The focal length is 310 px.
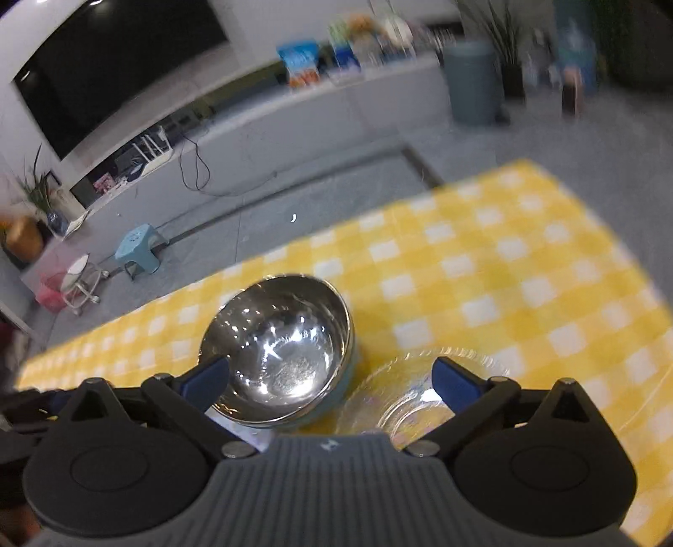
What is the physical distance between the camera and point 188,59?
1117 millimetres

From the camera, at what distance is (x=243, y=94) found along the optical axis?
1.409 metres

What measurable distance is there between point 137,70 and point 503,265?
173.8 cm

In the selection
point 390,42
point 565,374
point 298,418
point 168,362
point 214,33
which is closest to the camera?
point 298,418

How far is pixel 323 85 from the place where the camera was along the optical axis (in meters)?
1.286

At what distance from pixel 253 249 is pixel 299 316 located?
3.074ft

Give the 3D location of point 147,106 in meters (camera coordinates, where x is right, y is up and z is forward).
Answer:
(-0.998, 0.959, 1.292)

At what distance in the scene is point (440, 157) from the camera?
3.785 feet

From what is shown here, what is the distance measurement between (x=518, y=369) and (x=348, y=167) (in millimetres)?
1230

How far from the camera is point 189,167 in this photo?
4.516 feet

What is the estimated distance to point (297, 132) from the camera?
1.365 m

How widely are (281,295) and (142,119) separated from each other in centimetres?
173.9

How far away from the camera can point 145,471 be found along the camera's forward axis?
44mm

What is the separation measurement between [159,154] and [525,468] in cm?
186.5

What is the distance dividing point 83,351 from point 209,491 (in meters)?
0.579

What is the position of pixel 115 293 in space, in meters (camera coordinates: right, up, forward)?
(-1.110, -0.049, 1.344)

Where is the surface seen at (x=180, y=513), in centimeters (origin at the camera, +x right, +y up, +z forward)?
(-2.4, -3.7, 3.6)

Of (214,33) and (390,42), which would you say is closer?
(214,33)

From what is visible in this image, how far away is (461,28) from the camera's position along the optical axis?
1.205 metres

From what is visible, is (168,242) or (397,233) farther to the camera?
(168,242)

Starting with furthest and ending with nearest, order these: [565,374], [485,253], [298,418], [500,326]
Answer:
[485,253]
[500,326]
[565,374]
[298,418]

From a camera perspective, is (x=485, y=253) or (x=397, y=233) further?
(x=397, y=233)

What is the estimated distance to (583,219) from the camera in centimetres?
27.7
